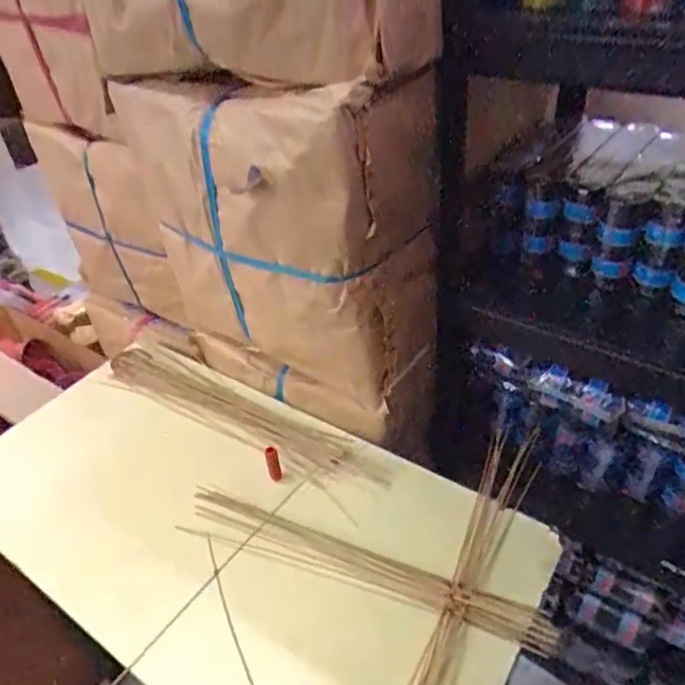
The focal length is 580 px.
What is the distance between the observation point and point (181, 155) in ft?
2.687

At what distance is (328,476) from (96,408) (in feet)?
1.366

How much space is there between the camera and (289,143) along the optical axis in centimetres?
60.0

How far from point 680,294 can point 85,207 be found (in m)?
0.917

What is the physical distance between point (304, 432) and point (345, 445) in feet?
0.243

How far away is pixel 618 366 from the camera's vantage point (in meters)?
0.784

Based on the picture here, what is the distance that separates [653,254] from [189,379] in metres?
0.726

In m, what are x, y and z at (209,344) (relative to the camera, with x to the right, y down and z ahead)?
(-0.224, 0.004, 0.973)

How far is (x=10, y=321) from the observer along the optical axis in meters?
1.481

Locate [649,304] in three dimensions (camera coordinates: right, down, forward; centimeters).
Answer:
(40.4, -5.0, 75.8)

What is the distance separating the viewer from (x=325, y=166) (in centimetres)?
58.1

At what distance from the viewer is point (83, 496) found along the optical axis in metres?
0.831

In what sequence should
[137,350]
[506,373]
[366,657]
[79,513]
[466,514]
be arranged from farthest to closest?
[137,350]
[506,373]
[79,513]
[466,514]
[366,657]

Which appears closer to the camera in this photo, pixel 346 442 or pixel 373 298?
pixel 373 298

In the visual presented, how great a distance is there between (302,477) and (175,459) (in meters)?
0.198

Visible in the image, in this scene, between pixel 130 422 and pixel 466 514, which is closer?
pixel 466 514

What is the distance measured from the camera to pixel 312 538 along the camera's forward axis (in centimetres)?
71.7

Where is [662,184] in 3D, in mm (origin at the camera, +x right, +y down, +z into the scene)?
(400, -197, 720)

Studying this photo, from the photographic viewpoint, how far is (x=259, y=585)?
67.9 centimetres

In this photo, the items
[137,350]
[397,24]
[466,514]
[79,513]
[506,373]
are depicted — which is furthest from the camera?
[137,350]

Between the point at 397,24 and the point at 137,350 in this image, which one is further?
the point at 137,350

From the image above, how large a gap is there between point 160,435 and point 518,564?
55.1 centimetres

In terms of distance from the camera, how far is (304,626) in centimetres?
64.2
